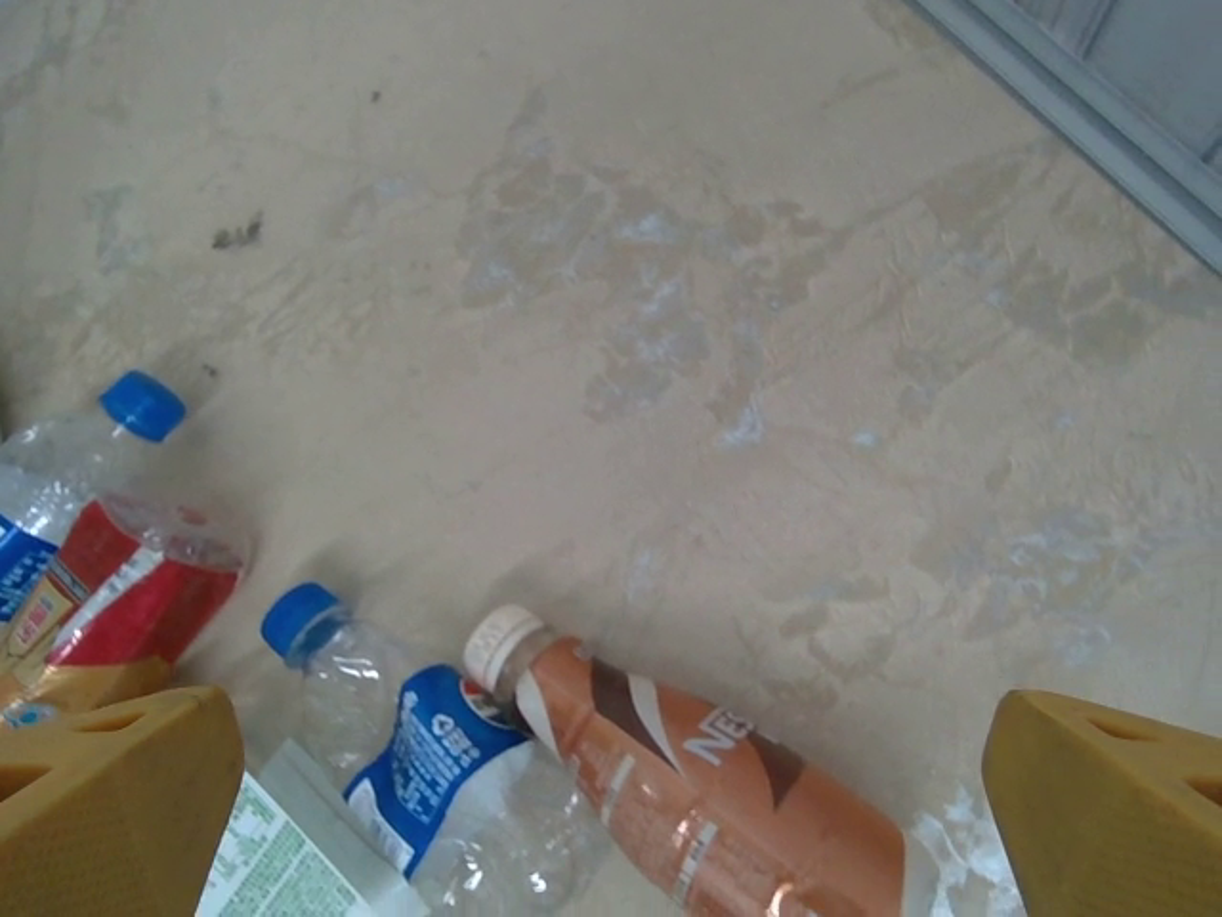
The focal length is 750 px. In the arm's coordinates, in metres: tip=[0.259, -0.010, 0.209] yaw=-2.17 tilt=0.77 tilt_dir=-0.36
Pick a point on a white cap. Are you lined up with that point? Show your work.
White cap: pixel (485, 654)
Where the gripper would land if it went straight down: (732, 688)
Offset right in the image ≈ -0.084 m
Offset up in the image ≈ 0.012 m
Image right, in the arm's axes = (cos(yaw), sin(yaw)) = (cos(-2.17), sin(-2.17)) = (-0.564, -0.826)
Image up, in the arm's axes = (-sin(yaw), cos(yaw)) = (0.826, -0.564)
Move = offset right × image right + offset up × image up = -0.084 × (-0.564, -0.826) + 0.012 × (0.826, -0.564) = (0.057, 0.063) m
Target = tip + move = (0.259, -0.010) + (0.057, 0.063) = (0.316, 0.053) m
Length of the move = √(0.057² + 0.063²) = 0.085 m
Lined up (within 0.02 m)? 0.085 ≥ 0.02, so no
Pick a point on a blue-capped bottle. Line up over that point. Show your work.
Blue-capped bottle: pixel (455, 793)
Where the gripper would land if it went straight down: (732, 688)
Offset right in the image ≈ -0.085 m
Offset up in the image ≈ -0.032 m
Image right, in the arm's axes = (cos(yaw), sin(yaw)) = (cos(-2.17), sin(-2.17)) = (-0.564, -0.826)
Image up, in the arm's axes = (-sin(yaw), cos(yaw)) = (0.826, -0.564)
Move = offset right × image right + offset up × image up = -0.085 × (-0.564, -0.826) + (-0.032) × (0.826, -0.564) = (0.022, 0.088) m
Target = tip + move = (0.259, -0.010) + (0.022, 0.088) = (0.281, 0.078) m
Length of the move = √(0.022² + 0.088²) = 0.091 m
Lined up to begin with (within 0.02 m)? 0.091 ≥ 0.02, so no
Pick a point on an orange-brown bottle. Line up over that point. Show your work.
Orange-brown bottle: pixel (745, 831)
Where the gripper would land if it went straight down: (732, 688)
Offset right in the image ≈ 0.007 m
Offset up in the image ≈ -0.037 m
Image right, in the arm's axes = (cos(yaw), sin(yaw)) = (cos(-2.17), sin(-2.17)) = (-0.564, -0.826)
Image up, in the arm's axes = (-sin(yaw), cos(yaw)) = (0.826, -0.564)
Move = offset right × image right + offset up × image up = 0.007 × (-0.564, -0.826) + (-0.037) × (0.826, -0.564) = (-0.035, 0.015) m
Target = tip + move = (0.259, -0.010) + (-0.035, 0.015) = (0.224, 0.005) m
Length of the move = √((-0.035)² + 0.015²) = 0.038 m
Lined up to begin with (within 0.02 m)? 0.038 ≥ 0.02, so no
